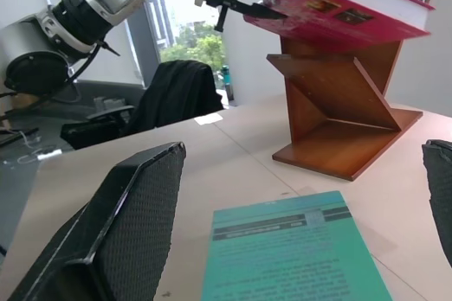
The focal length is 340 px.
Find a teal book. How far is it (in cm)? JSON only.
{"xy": [291, 261], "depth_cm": 33.7}
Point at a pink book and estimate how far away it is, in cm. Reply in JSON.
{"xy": [339, 10], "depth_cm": 35.2}
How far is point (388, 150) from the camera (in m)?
0.559
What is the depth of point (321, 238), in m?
0.362
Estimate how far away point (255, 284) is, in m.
0.317
